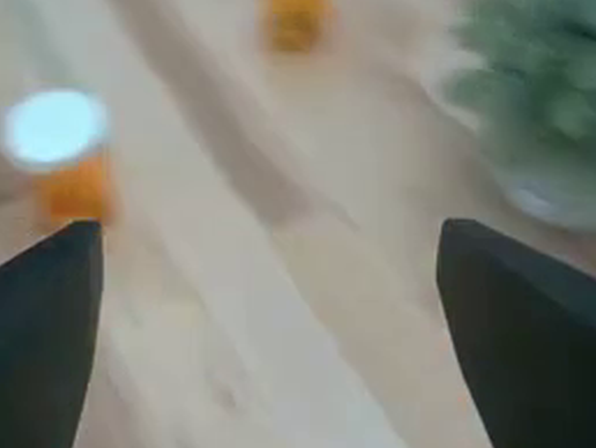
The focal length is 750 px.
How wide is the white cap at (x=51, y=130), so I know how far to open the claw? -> ~1.9 inches
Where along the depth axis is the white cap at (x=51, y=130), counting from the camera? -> ~13.5 inches
